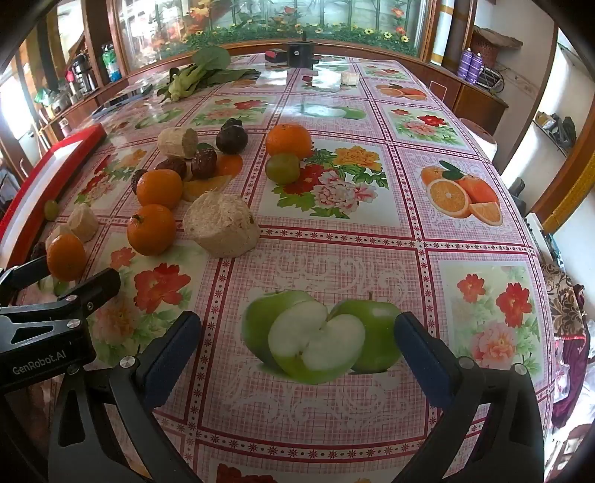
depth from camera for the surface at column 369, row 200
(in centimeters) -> 15.6
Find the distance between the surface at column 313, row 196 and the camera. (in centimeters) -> 15.9
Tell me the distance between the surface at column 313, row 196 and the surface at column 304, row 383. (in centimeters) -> 11.9
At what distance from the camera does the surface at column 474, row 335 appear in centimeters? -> 9.8
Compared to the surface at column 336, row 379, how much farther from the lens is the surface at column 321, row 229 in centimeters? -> 4.8
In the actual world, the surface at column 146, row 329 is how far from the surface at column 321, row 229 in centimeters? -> 12.4
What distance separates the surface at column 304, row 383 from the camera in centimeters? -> 9.5
